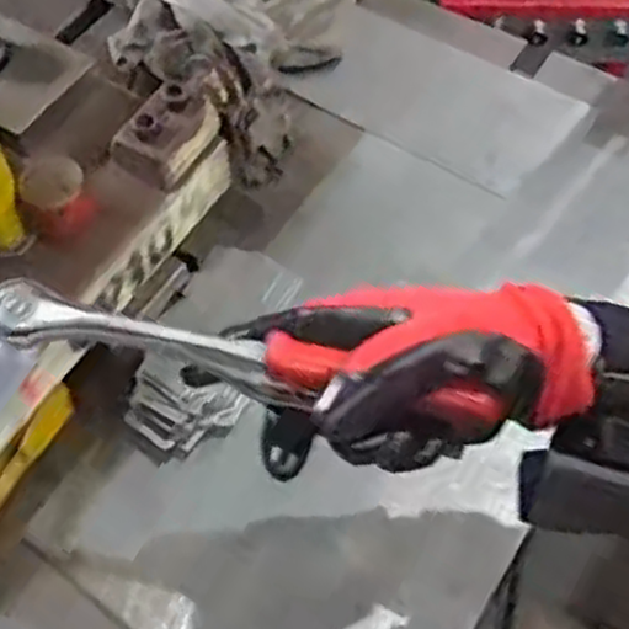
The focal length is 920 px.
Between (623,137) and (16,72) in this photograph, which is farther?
(623,137)

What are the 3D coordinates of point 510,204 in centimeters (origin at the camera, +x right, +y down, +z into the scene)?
(15.5, -9.0, 74.0)

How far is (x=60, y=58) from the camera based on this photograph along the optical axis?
0.620 metres

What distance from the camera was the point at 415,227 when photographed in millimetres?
756

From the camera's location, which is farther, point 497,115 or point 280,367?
point 497,115

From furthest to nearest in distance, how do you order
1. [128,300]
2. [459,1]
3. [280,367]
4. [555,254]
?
[459,1], [555,254], [128,300], [280,367]

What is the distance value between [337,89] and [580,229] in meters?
0.242

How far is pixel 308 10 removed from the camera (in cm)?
81.0

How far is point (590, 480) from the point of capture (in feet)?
1.299

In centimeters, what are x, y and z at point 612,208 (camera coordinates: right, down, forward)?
(23.4, -8.6, 73.8)

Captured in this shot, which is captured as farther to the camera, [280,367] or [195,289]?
[195,289]

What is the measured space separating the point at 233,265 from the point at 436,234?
188 millimetres

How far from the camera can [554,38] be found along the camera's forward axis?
1.308 meters

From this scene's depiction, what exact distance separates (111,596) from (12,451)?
10.8 cm

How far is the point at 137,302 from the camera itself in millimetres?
612

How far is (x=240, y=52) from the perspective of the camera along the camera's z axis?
0.788m

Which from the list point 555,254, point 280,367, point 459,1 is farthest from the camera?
point 459,1

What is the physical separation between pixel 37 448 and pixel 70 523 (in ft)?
0.170

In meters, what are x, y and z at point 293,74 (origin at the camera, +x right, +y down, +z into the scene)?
(-0.019, -0.215, 0.803)

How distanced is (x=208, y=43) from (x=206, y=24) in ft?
0.061

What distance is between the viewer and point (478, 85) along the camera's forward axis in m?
0.819

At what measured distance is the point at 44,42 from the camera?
0.615m

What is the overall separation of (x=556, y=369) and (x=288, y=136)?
0.444 m
